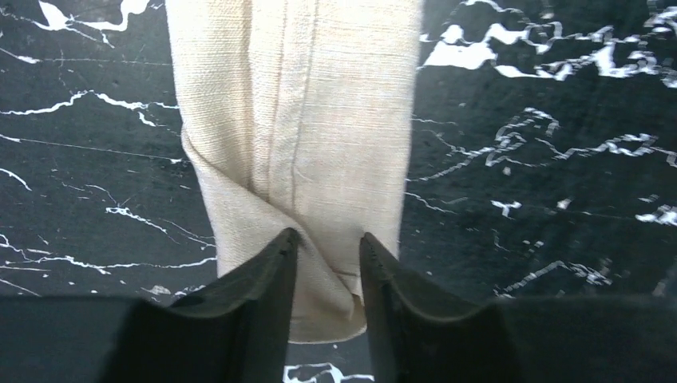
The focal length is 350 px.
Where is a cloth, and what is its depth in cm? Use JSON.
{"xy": [294, 68], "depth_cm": 12.6}
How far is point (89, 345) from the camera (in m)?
0.031
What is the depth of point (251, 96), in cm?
13.0
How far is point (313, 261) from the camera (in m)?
0.149
